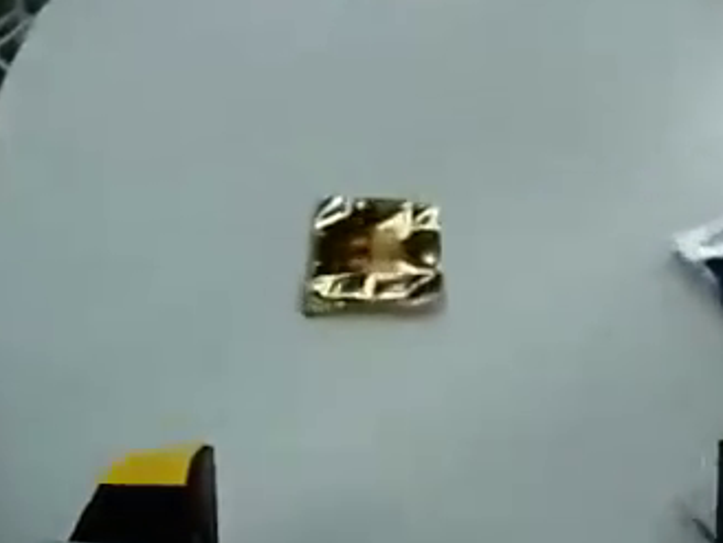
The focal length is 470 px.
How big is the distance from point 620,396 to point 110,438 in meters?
0.229

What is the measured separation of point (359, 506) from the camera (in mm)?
161

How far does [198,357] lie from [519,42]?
0.296m

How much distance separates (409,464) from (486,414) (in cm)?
3.6

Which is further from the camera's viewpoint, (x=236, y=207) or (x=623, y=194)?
(x=236, y=207)

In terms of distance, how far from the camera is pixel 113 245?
9.88 inches

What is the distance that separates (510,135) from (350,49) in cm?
14.7

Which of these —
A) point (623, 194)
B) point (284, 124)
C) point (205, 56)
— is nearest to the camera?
point (623, 194)

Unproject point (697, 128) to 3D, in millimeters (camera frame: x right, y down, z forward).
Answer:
(214, -93, 234)

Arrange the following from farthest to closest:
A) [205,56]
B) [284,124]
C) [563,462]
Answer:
[205,56], [284,124], [563,462]

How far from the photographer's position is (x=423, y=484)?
0.162 meters

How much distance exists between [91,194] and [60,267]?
0.057m

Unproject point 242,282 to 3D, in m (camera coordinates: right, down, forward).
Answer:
(-0.058, 0.006, 0.222)

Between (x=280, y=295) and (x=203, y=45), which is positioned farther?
(x=203, y=45)

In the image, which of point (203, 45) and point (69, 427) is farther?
point (203, 45)

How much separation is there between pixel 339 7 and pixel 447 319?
0.304 meters

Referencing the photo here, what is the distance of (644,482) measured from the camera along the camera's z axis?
0.470 ft

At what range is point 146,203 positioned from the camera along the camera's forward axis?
0.866ft

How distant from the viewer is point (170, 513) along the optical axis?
0.077m

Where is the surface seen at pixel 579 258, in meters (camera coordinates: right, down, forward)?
(0.101, -0.006, 0.200)

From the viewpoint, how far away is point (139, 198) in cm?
26.7

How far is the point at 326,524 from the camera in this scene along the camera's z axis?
0.159 m

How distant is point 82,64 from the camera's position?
402 millimetres
